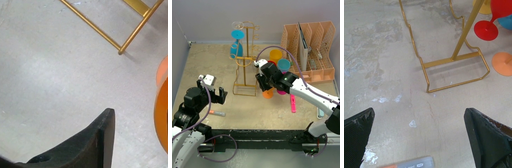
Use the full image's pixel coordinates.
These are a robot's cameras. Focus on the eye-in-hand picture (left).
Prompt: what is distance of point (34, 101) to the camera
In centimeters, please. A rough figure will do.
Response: 35 cm

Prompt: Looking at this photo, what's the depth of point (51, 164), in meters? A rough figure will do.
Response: 0.07 m

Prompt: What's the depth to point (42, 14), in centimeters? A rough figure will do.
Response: 33 cm

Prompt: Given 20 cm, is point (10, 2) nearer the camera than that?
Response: no

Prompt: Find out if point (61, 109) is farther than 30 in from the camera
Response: no

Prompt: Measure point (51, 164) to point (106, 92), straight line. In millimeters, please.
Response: 256 mm

